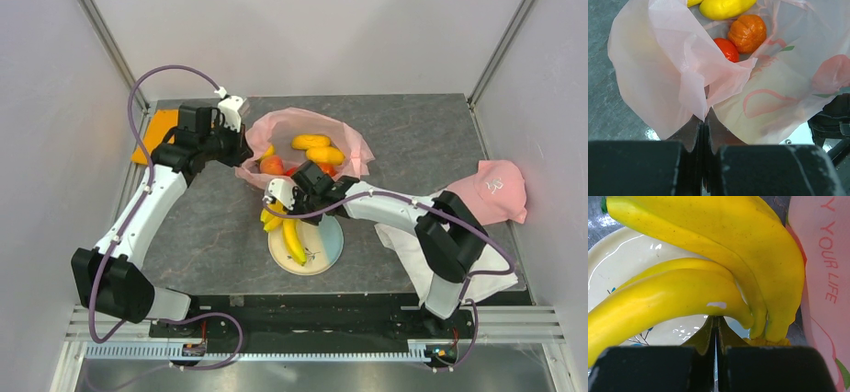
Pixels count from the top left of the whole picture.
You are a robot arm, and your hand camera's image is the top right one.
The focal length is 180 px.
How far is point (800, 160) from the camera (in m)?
0.032
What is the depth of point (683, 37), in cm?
13.1
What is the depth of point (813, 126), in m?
0.227
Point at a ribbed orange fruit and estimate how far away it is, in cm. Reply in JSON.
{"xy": [747, 33], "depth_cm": 34.5}
